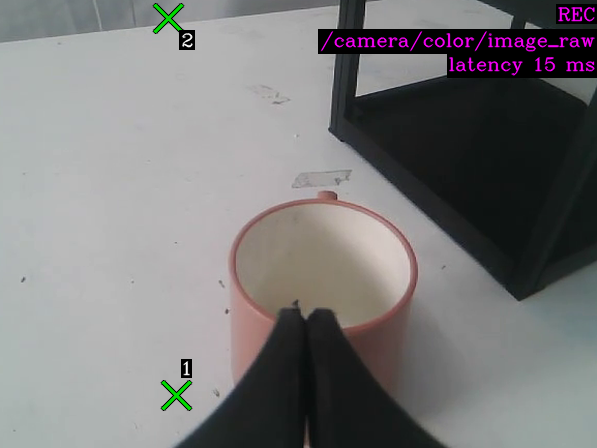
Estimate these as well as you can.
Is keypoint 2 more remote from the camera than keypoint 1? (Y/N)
Y

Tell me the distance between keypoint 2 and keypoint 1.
It's about 65.2 cm.

